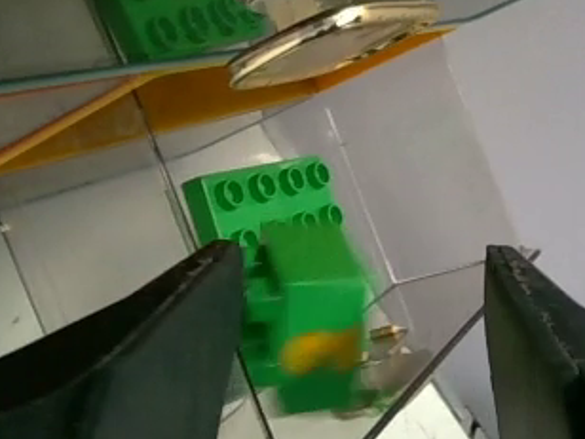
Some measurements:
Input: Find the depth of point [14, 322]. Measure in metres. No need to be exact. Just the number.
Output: 0.28
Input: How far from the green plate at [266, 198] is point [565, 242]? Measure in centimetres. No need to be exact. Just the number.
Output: 26
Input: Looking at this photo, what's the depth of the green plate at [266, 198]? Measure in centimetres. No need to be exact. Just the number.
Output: 25
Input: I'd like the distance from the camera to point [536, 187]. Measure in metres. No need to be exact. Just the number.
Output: 0.43
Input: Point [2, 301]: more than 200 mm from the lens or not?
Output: yes
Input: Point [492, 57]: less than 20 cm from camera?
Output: no
